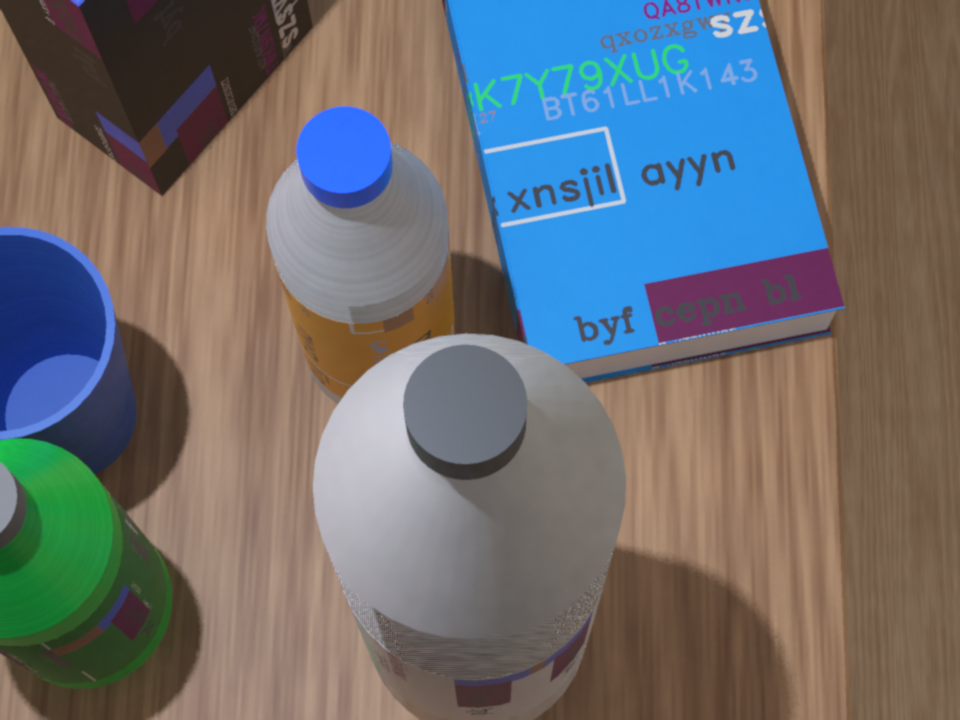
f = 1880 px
depth to the cup at <61, 351>	30.6 inches
sensor-to-bottle at <359, 247> distance	24.6 inches
distance from camera to the spot at pixel <898, 403>	65.4 inches
farther object (the spot at pixel <919, 704> | the spot at pixel <335, 75>)	The spot at pixel <919, 704>
the spot at pixel <569, 225> camera range	30.1 inches
range to the spot at pixel <108, 482>	30.2 inches
